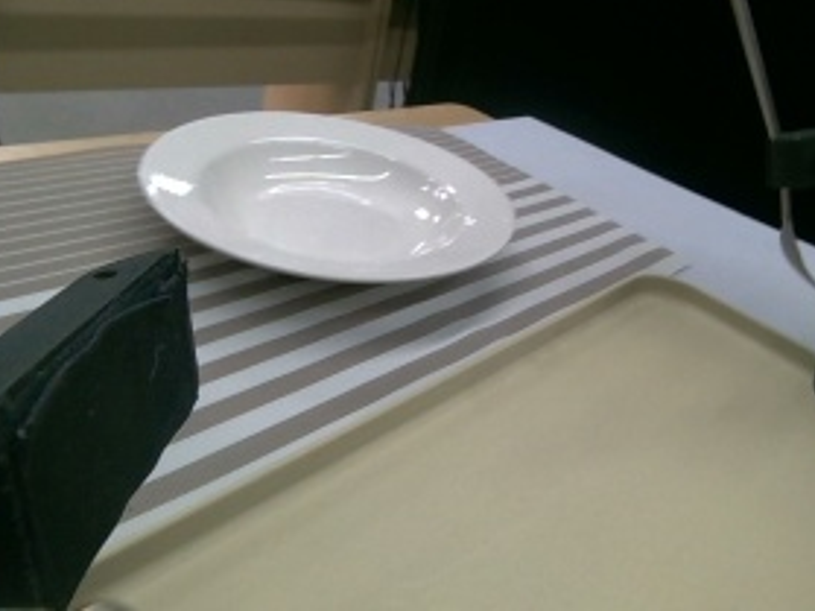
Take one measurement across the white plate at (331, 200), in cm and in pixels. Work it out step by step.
Actual size ≈ 20.4 cm
Opposite edges: (142, 164), (510, 231)
Size in pixels = √((510 - 142)² + (231 - 164)²) = 374 px
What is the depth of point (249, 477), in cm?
21.0
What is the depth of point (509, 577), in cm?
21.0
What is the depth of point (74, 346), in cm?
6.5
